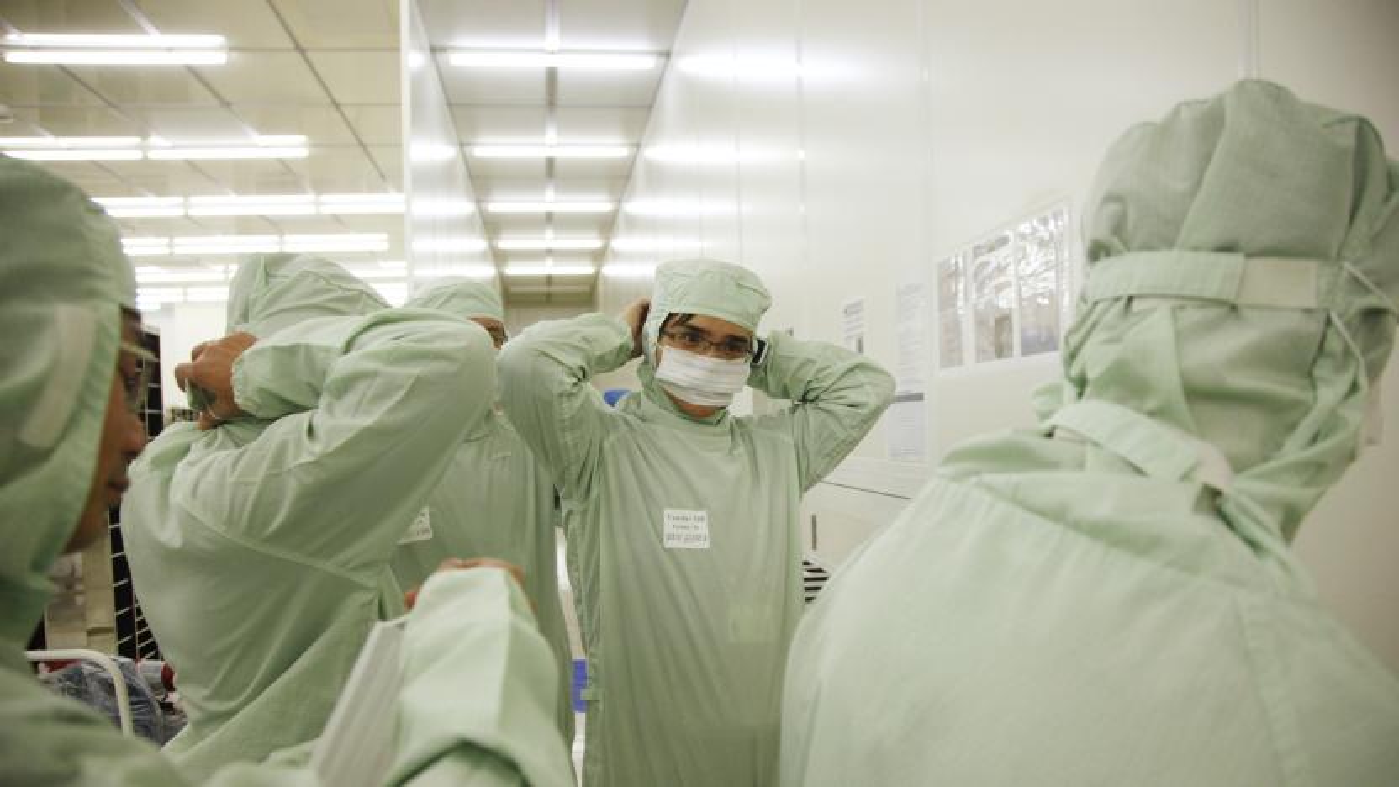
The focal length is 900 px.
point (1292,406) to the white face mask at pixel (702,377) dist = 824 mm.
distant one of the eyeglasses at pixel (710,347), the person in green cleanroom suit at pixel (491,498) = The person in green cleanroom suit.
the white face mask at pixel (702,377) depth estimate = 1335 mm.
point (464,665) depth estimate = 612 mm.
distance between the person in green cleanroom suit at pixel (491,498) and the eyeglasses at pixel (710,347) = 506 mm.
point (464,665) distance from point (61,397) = 306 mm.
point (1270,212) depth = 623 mm.
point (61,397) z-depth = 565 mm.
